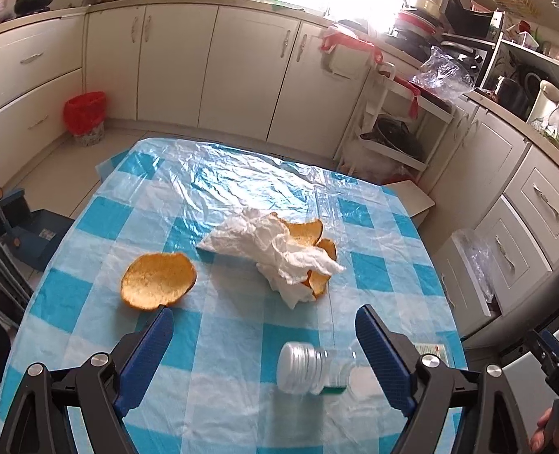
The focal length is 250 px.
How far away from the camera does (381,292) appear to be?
28.6 centimetres

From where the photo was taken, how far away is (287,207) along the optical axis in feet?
1.16

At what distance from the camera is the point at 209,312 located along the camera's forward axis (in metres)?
0.21

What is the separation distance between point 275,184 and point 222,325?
0.767 feet

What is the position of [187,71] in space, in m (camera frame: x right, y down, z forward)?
(-0.430, -0.763, 1.004)

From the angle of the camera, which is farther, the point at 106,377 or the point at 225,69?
the point at 225,69

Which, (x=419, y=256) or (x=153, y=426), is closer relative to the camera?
(x=153, y=426)

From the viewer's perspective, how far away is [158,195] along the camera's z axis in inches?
11.65

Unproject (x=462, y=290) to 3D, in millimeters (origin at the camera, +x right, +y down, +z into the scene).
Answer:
(583, 190, 634)

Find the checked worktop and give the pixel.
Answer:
[224,437]

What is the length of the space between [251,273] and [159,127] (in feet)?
4.22

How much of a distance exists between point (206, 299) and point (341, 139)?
47.58 inches

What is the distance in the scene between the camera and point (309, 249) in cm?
24.0

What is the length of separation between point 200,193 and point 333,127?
1058mm

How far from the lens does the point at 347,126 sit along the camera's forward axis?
1.19m

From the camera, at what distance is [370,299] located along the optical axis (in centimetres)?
27.4

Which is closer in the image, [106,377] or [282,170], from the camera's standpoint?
[106,377]

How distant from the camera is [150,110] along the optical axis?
44.69 inches
